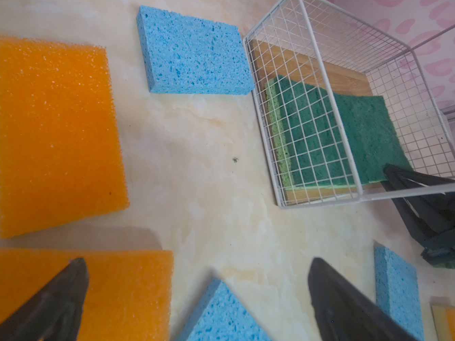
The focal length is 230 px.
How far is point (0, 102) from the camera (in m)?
0.133
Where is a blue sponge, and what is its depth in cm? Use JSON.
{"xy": [194, 53], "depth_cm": 22.5}
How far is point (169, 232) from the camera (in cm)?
18.0
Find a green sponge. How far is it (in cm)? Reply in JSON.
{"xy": [293, 130], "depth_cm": 23.7}
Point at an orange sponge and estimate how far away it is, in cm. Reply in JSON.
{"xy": [60, 171], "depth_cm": 13.8}
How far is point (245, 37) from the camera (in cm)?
28.6
